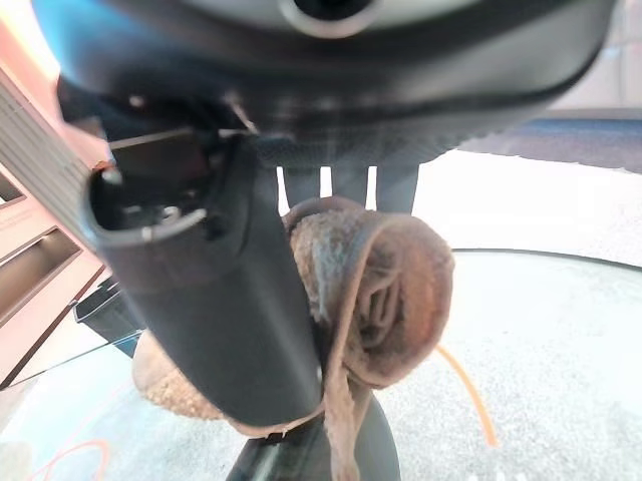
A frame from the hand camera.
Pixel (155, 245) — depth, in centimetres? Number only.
5.0
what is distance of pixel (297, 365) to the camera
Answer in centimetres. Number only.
7.3
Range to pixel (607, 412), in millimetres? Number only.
211
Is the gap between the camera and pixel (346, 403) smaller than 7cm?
No
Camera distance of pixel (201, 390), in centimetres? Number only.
7.3
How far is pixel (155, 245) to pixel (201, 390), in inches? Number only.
1.6
